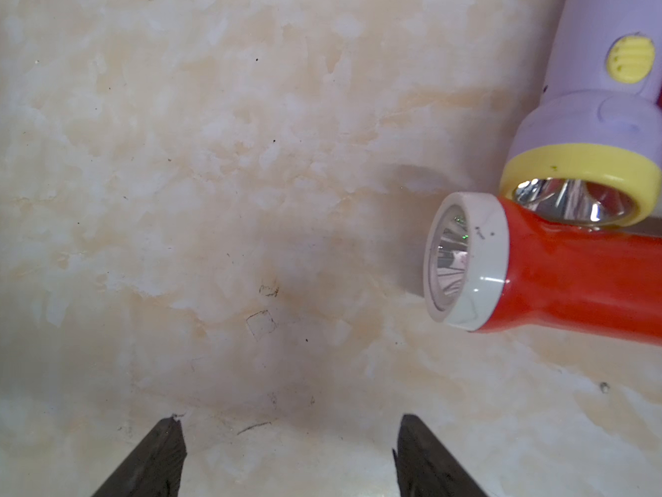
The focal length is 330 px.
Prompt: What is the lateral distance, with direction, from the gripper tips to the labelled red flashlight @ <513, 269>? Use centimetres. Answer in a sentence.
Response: To line the gripper up with the labelled red flashlight @ <513, 269>, it needs to move 7.1 cm to the right.

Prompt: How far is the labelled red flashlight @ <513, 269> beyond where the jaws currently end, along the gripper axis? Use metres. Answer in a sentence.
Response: Along the tool axis, the labelled red flashlight @ <513, 269> sits beyond the tool tip by 0.026 m.

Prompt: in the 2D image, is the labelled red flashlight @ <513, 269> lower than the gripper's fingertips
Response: No.

